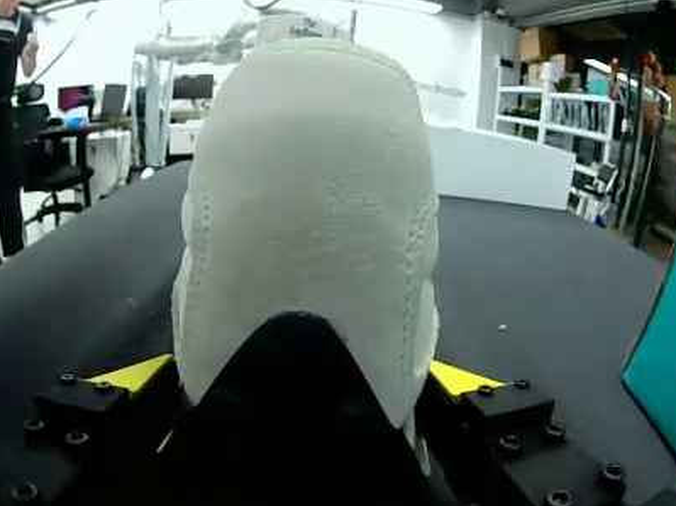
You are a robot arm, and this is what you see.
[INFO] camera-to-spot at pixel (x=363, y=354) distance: 8 cm
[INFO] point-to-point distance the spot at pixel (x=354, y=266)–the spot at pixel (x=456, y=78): 527 cm
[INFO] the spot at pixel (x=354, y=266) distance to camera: 8 cm
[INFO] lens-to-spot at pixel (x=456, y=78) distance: 443 cm
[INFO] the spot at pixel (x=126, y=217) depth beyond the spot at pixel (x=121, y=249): 6 cm
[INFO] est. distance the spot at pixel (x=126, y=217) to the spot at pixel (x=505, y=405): 34 cm
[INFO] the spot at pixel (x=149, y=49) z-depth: 154 cm
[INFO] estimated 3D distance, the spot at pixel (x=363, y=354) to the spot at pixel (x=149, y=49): 211 cm
